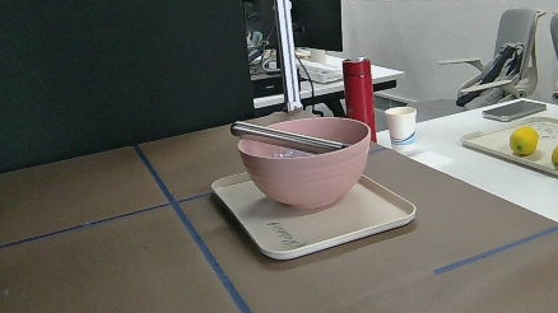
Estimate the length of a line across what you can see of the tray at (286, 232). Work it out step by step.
True size ≈ 25.3 cm
Opposite edges: (234, 215), (412, 219)
Size in the image = √((412 − 234)² + (219 − 215)²) = 178 px
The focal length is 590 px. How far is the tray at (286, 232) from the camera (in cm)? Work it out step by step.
Distance = focal length × true size ÷ size in the image = 590 × 25.3 ÷ 178 = 83.9 cm
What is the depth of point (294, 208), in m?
0.85
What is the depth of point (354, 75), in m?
1.29
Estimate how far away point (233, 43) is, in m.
1.40
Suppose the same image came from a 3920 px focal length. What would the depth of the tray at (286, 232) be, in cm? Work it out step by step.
Distance = focal length × true size ÷ size in the image = 3920 × 25.3 ÷ 178 = 557.2 cm
